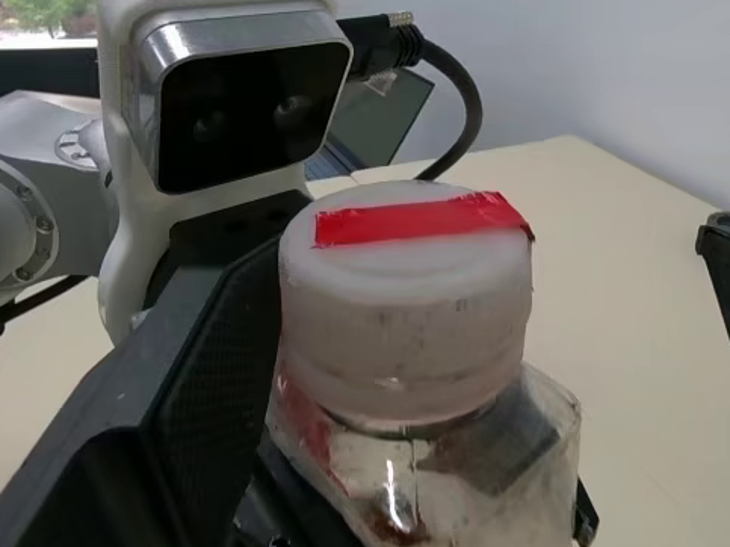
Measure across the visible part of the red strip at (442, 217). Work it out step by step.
True size ≈ 3.3 cm
Opposite edges: (317, 222), (521, 215)
Size in pixels = √((521 - 317)² + (222 - 215)²) = 204 px
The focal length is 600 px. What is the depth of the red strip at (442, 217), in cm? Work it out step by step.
Depth = focal length · true size / size in pixels = 600 · 3.3 / 204 = 9.7 cm
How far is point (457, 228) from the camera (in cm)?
9.4
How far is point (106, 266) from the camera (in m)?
0.14
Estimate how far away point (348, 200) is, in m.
0.10
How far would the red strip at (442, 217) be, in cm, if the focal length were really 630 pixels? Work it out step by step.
Depth = focal length · true size / size in pixels = 630 · 3.3 / 204 = 10.2 cm
